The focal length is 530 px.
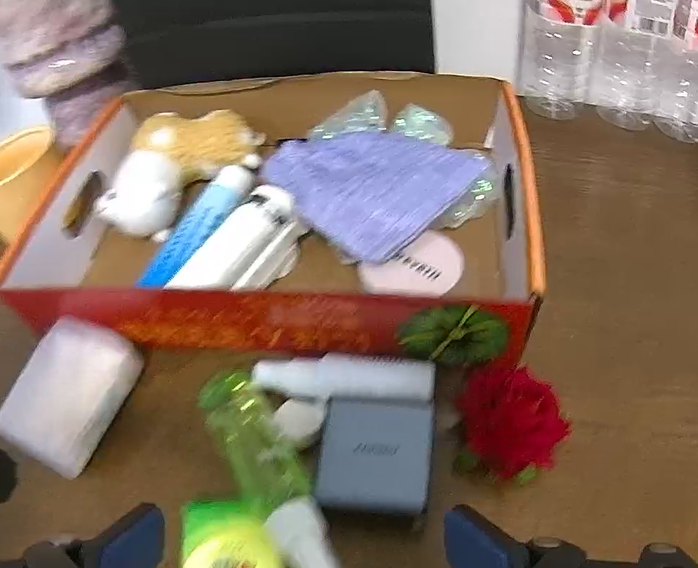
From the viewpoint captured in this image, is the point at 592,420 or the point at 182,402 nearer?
the point at 592,420

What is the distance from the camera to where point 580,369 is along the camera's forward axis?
11.45 inches

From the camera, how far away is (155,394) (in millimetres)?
305

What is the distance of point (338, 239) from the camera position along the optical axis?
0.978 ft

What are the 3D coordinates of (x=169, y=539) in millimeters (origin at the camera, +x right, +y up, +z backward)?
(-93, -131, -244)

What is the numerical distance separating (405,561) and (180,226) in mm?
268

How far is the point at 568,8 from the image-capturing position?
1.246 feet

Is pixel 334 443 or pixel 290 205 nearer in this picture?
pixel 334 443

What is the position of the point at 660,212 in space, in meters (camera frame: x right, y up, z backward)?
(0.250, 0.068, -0.378)

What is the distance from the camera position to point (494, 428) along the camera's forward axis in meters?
0.246

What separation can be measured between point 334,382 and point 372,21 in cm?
26.7

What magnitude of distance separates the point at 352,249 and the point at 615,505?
0.195 metres

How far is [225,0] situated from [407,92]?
6.16 inches

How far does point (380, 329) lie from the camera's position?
0.896 ft

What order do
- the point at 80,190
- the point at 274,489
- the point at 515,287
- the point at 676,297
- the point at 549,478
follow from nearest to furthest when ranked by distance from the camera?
the point at 274,489, the point at 549,478, the point at 515,287, the point at 676,297, the point at 80,190

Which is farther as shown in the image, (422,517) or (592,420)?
(592,420)

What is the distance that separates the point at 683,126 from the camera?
0.459 meters

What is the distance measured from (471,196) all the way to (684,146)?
0.915 feet

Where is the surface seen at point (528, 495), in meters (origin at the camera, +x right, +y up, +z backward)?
(0.093, -0.103, -0.245)

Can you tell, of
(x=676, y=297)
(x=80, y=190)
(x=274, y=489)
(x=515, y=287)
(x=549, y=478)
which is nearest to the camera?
(x=274, y=489)

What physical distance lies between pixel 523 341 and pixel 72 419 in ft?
0.809

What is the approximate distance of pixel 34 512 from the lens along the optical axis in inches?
10.12

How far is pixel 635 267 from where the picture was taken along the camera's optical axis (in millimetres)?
341
